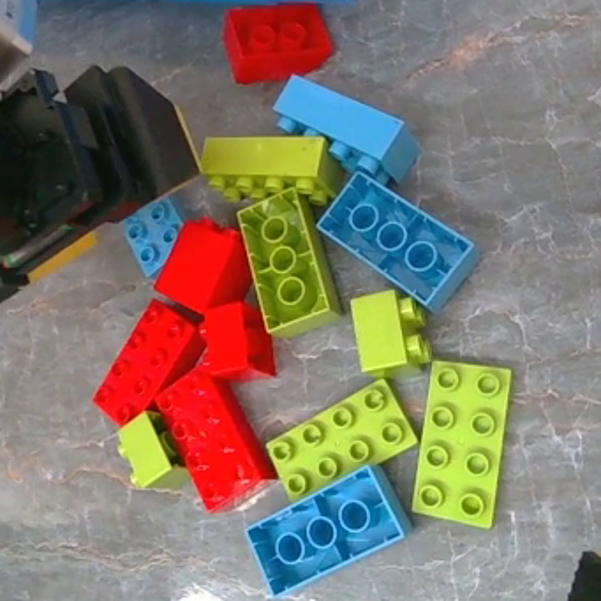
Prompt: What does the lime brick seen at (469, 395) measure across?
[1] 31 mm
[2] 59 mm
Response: [1] 31 mm

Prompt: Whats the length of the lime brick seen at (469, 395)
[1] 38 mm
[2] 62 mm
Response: [2] 62 mm

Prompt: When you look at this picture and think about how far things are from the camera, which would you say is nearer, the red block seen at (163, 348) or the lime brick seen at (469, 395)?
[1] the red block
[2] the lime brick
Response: [2] the lime brick

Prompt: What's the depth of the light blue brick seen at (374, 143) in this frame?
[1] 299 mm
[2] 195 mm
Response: [1] 299 mm

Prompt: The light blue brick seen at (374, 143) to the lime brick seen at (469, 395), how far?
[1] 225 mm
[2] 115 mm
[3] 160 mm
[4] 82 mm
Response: [2] 115 mm

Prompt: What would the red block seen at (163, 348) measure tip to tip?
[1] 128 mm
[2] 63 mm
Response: [2] 63 mm

